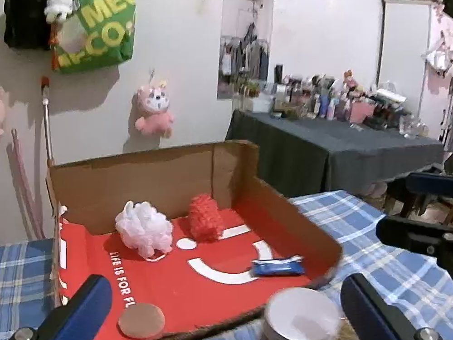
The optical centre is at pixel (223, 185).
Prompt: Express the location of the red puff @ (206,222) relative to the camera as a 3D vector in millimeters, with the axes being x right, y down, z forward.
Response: (-32, 42, 450)

